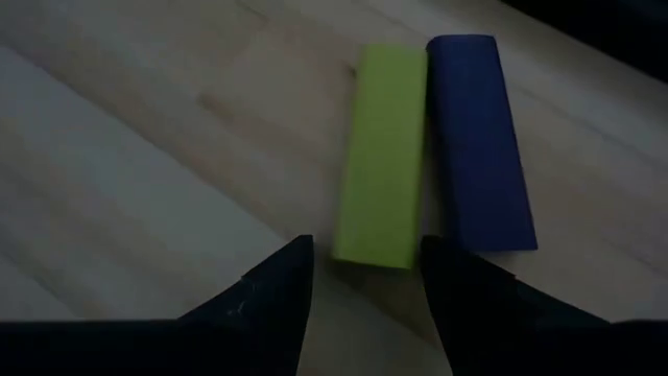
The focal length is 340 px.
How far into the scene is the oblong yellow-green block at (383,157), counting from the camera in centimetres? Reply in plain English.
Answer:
About 10.5 cm from the camera.
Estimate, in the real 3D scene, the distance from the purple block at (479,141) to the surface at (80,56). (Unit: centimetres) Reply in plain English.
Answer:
Roughly 15.5 cm.
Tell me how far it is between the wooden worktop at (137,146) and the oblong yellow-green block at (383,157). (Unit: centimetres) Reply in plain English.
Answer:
Around 8.9 cm, point to point.
